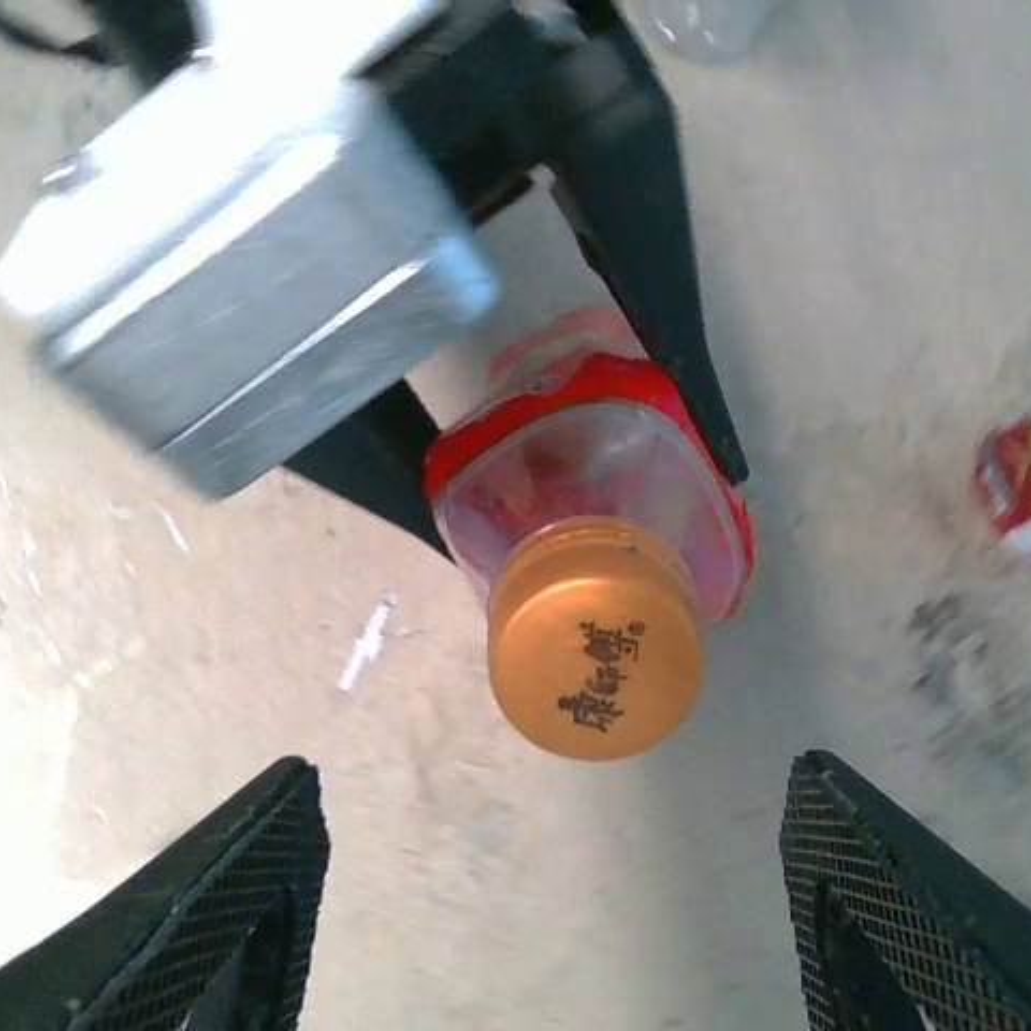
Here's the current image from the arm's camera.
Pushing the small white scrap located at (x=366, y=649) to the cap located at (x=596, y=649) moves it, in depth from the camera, closer
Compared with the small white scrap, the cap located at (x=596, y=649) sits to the right in the photo.
